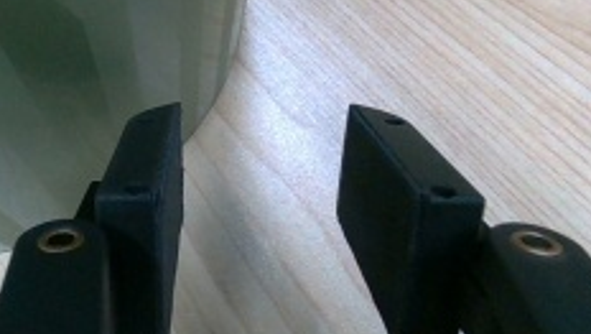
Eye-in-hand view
For point column 248, row 248 versus point column 342, row 36, closer to the camera is point column 248, row 248.
Of point column 205, row 136 and point column 154, row 258, the shallower in depth is point column 154, row 258.
From the viewpoint of this photo, point column 413, row 299 is 0.082 m away.
The image puts point column 217, row 105 at a depth of 0.153 m.
From the viewpoint of this photo, point column 419, row 307 is 0.083 m away.
Measured point to point, point column 413, row 299 and point column 342, row 36 are 0.103 m apart.
Point column 419, row 307 and point column 154, row 258 are 0.038 m apart.
